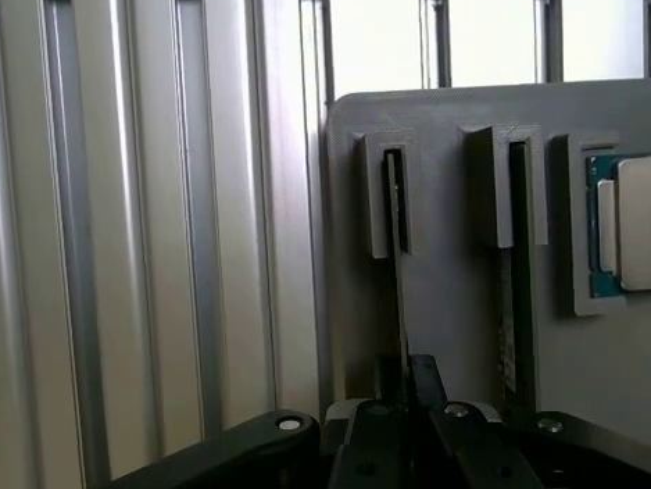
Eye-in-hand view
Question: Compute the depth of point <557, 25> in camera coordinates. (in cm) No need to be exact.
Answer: 18 cm

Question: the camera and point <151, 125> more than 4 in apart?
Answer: Yes

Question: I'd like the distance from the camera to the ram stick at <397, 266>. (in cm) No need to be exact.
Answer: 15 cm

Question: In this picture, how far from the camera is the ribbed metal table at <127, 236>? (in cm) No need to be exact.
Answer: 18 cm

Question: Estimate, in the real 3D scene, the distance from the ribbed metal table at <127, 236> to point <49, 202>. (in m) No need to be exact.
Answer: 0.03 m

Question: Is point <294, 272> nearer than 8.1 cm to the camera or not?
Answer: No

